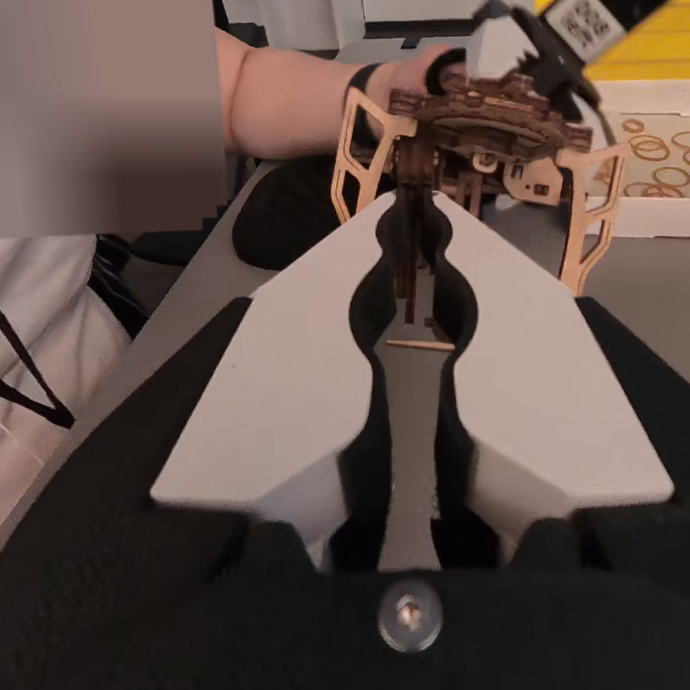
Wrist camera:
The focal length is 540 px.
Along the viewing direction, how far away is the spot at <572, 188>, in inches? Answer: 5.0in
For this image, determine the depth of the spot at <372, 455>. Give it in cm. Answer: 8.0cm
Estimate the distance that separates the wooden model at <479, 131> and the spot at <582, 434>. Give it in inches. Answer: 3.2in
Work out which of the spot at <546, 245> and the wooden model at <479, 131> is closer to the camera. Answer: The wooden model at <479, 131>
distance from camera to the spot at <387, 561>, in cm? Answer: 25.1cm
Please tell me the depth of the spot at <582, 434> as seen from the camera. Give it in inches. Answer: 2.8in
